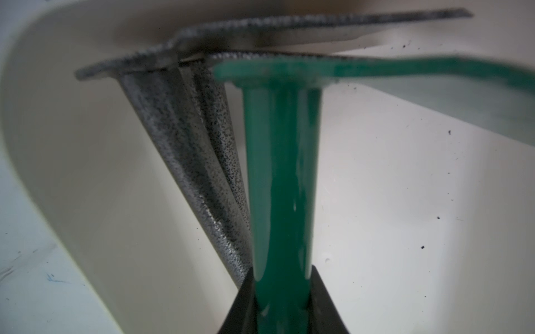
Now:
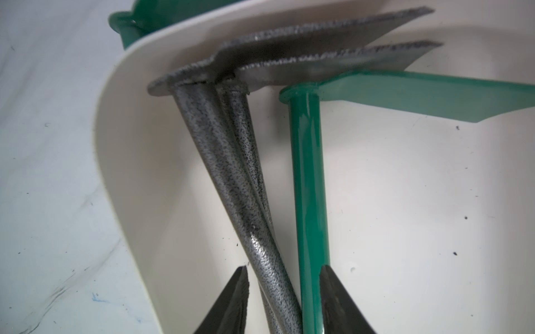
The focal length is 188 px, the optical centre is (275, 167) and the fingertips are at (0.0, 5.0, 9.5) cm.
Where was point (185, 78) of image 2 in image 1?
[133, 66]
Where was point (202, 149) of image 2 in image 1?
[165, 155]
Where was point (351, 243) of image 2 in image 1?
[328, 237]
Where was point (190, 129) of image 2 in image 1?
[147, 130]
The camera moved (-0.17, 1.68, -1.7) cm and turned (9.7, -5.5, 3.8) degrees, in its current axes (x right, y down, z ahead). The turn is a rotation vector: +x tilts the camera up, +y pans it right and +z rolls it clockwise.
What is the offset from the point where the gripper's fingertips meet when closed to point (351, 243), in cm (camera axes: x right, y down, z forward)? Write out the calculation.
In image 1: (328, 237)
Lens distortion: small
Corrected for the turn = (328, 237) rotated by (-9.7, 5.5, -3.8) degrees = (360, 275)
Shift in y = 275 - 243 = 32 px
Pixels from centre = 275 - 167 = 108 px
Depth = (focal length · move down - pixels from centre · move ahead) / shift = (188 · 1.68 - 108 · (-1.7)) / 32 = (315.84 - (-183.6)) / 32 = 499.44 / 32 = 15.6 cm
Right of the camera ≈ 6.3 cm
Down from the camera ≈ 5.9 cm
From the fingertips = (right, down, depth) - fingertips = (6.3, 5.9, 15.6) - (0.0, 5.0, 9.5) = (6.3, 0.9, 6.1) cm
Between the fingers? no
